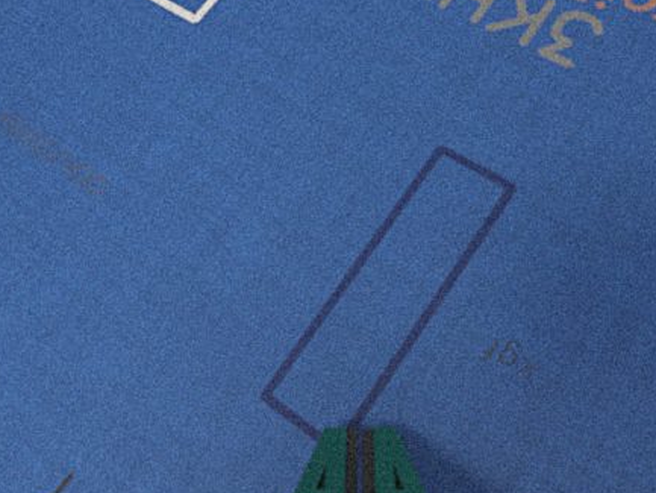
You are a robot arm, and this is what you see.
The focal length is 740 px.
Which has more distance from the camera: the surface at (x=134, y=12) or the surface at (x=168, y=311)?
the surface at (x=134, y=12)

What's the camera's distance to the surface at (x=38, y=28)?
201 millimetres

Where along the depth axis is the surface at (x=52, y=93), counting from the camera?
193 millimetres

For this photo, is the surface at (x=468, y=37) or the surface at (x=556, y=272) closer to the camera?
the surface at (x=556, y=272)

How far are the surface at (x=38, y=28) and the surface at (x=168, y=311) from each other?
93 millimetres

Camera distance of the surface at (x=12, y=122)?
192 millimetres

